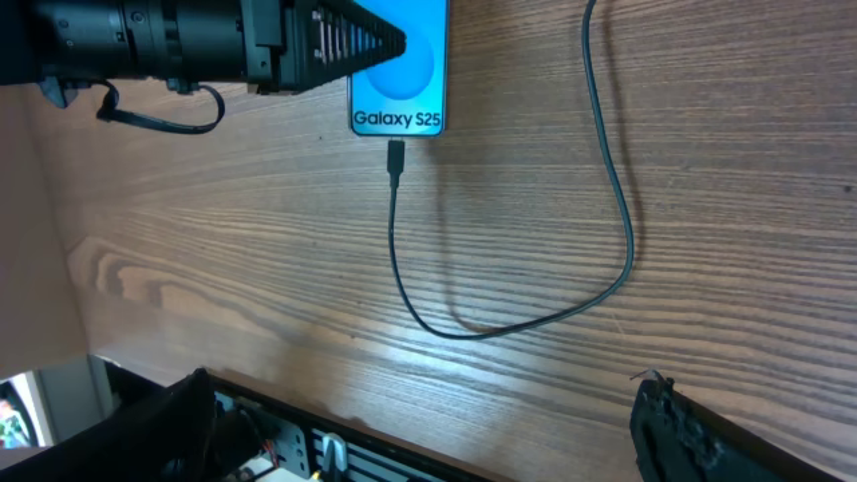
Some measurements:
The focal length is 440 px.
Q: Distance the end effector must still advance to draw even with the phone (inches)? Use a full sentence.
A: Moving straight along its axis, the tool tip reaches the level of the phone after 9.7 in.
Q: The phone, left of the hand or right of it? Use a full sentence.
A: Aligning the TCP with the phone requires a shift to the left.
